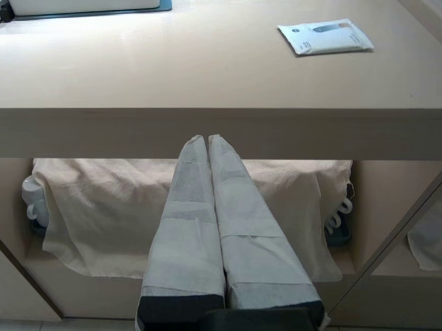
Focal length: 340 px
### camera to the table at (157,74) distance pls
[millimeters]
470 millimeters or so.

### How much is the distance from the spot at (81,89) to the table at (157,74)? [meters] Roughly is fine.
Close to 0.11 meters.

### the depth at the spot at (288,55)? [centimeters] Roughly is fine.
The depth is 52 centimeters.

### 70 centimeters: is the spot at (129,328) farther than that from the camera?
yes

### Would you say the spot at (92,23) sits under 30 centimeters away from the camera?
no

